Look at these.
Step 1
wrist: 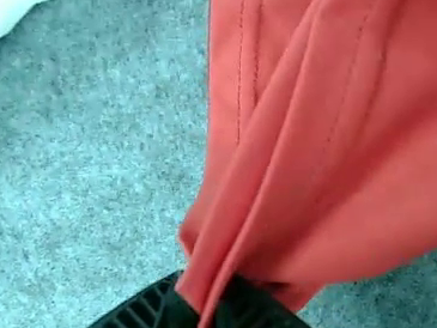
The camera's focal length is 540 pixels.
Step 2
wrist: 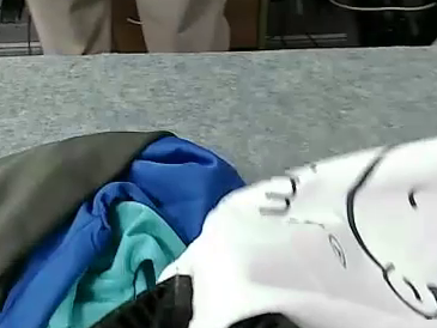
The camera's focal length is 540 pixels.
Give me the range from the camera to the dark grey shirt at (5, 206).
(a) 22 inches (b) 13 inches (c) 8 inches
b
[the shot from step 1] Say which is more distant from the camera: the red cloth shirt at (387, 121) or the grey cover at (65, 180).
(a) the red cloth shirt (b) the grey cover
b
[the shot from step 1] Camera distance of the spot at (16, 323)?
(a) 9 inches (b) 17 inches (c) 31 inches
a
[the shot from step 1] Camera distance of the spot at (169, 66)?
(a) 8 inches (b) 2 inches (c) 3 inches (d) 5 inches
a
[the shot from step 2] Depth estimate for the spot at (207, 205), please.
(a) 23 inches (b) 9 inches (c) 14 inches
c
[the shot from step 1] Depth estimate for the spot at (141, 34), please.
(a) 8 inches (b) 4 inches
a
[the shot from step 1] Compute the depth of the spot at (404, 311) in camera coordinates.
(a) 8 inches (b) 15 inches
a
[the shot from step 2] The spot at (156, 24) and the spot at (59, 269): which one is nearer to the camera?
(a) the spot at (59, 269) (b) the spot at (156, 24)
a
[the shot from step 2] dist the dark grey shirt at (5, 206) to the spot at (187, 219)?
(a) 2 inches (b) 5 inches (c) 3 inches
b
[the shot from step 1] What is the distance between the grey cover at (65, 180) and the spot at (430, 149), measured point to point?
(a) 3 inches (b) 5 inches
b
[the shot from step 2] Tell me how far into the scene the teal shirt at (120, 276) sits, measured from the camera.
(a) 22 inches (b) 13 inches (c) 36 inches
b
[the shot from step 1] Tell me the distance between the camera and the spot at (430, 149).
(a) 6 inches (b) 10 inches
a
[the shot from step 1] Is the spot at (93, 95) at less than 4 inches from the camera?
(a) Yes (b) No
b
